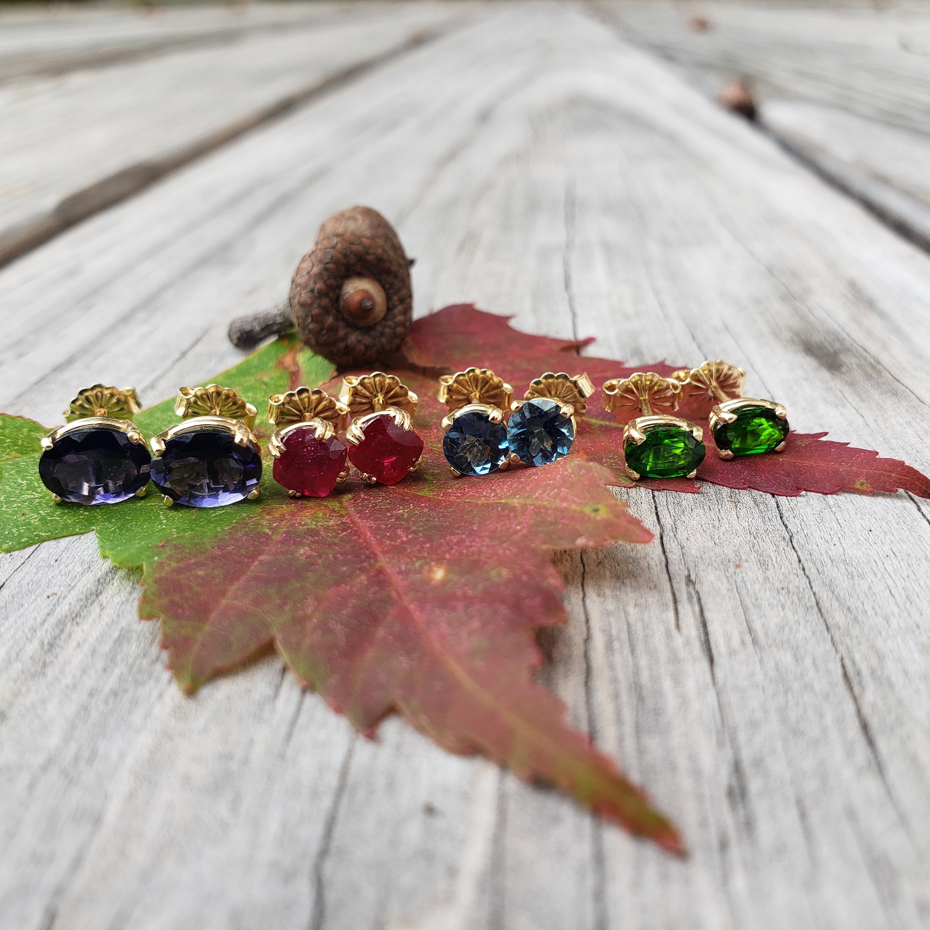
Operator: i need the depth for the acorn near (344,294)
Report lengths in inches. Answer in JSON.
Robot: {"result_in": 4.2}
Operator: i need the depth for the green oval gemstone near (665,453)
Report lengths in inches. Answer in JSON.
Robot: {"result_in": 3.6}
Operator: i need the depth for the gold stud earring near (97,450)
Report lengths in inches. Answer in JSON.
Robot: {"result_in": 3.5}
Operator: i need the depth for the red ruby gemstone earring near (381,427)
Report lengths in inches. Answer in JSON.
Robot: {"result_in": 3.6}
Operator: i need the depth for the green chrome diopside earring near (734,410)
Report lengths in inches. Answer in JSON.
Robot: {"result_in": 3.7}
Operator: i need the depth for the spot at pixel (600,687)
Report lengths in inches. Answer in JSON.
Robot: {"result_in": 2.9}
